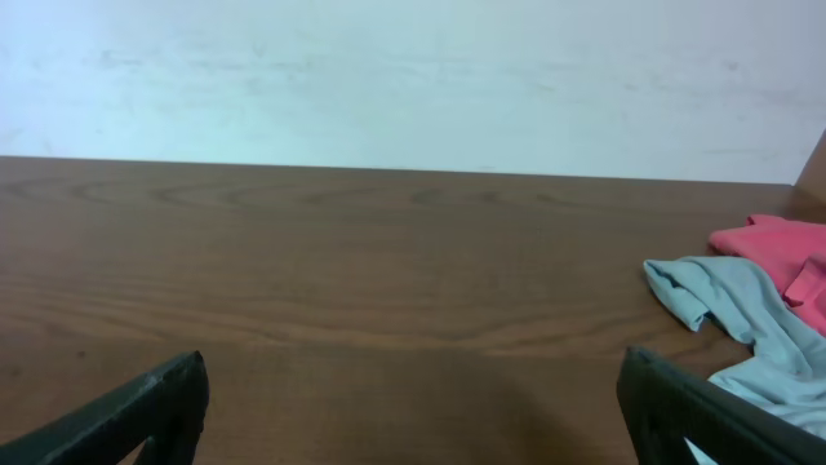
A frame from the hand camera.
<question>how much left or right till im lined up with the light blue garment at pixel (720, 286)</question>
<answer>26.2 cm right</answer>
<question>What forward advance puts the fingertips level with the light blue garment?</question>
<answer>roughly 23.0 cm</answer>
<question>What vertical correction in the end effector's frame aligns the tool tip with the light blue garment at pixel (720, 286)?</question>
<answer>11.7 cm down</answer>
